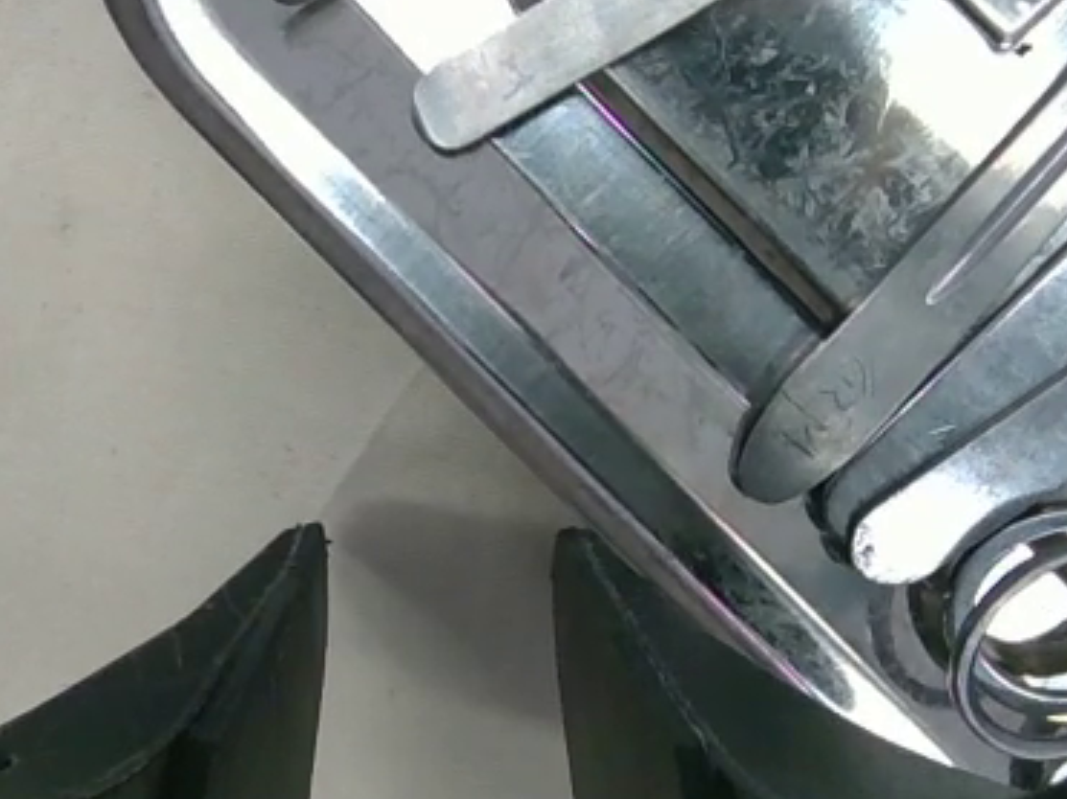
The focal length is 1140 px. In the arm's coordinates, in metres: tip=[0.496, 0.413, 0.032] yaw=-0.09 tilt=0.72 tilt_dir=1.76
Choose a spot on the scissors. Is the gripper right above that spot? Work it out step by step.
Scissors: pixel (1054, 725)
Spot straight below the gripper: (444, 547)
Error right in the image ≈ 0.077 m
Error up in the image ≈ -0.017 m
Image right, in the arm's axes = (cos(yaw), sin(yaw)) = (cos(-0.09), sin(-0.09)) = (0.996, -0.090)
Image up, in the arm's axes = (-sin(yaw), cos(yaw)) = (0.090, 0.996)
Move = error right × image right + error up × image up = 0.077 × (0.996, -0.090) + (-0.017) × (0.090, 0.996) = (0.075, -0.024) m
Goal = tip + move = (0.496, 0.413) + (0.075, -0.024) = (0.571, 0.389) m
Distance to move = √(0.075² + (-0.024)²) = 0.079 m
Lined up (within 0.02 m)? 0.079 ≥ 0.02, so no
